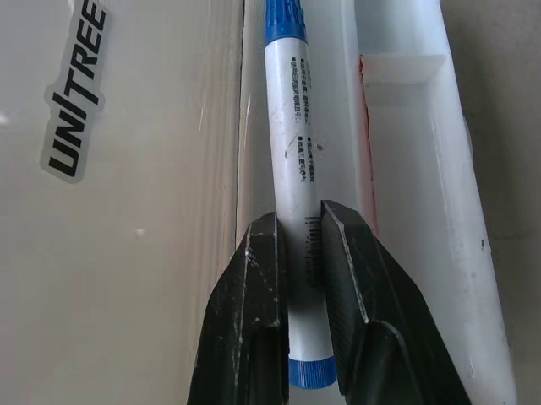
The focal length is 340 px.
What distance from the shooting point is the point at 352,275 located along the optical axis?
0.215ft

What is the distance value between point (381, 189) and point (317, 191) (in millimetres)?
38

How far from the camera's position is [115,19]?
105 mm

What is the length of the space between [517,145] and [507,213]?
0.035m

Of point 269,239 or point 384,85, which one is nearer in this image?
point 269,239

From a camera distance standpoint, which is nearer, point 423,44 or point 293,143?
point 293,143

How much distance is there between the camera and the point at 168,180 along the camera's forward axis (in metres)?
0.106

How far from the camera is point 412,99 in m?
0.136

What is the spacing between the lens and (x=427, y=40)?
0.141 m

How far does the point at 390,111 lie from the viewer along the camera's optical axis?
0.134 metres

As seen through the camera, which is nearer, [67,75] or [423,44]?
[67,75]

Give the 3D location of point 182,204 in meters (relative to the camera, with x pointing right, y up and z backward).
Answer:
(-0.028, 0.000, -0.105)

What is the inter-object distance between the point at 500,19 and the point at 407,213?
0.435 feet

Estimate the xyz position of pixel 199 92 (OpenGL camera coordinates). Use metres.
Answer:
(-0.025, 0.038, -0.114)

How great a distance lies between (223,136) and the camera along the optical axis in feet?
0.363

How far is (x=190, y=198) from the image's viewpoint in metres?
0.105

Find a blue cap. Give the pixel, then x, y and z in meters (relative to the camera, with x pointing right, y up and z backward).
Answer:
[286, 23], at (0.004, 0.056, -0.104)

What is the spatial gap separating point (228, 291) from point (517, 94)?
0.564 feet
